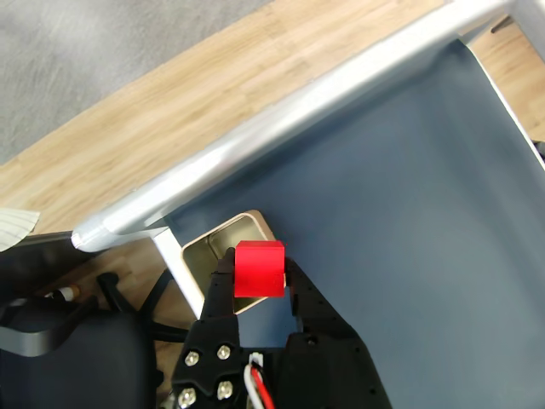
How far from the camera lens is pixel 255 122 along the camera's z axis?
137mm

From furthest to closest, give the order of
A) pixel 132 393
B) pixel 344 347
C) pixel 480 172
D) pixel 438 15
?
1. pixel 132 393
2. pixel 480 172
3. pixel 438 15
4. pixel 344 347

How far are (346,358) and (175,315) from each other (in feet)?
3.675

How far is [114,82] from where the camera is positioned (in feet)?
3.131

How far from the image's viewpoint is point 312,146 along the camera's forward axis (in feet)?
0.798

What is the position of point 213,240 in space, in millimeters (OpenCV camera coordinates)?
(-62, 43, 245)

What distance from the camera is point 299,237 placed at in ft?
0.798

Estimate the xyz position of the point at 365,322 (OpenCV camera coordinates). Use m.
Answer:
(0.115, 0.136, 0.241)

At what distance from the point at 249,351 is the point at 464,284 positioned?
28.3 centimetres

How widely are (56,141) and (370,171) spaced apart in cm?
139.1

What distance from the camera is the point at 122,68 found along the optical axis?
918mm

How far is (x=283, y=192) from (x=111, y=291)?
108.1cm

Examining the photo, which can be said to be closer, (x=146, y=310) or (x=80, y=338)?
(x=80, y=338)

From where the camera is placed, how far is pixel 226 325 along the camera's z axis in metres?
0.092

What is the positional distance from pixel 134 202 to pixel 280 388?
0.134 m

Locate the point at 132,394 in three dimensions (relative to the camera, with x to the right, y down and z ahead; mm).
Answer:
(-346, 490, 533)

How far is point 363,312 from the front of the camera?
24.2 centimetres

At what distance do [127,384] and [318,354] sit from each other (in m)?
0.718

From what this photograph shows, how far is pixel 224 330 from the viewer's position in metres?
0.090

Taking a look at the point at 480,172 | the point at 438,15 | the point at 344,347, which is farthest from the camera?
the point at 480,172

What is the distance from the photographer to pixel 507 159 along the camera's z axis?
0.241 metres

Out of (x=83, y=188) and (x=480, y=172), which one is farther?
(x=83, y=188)
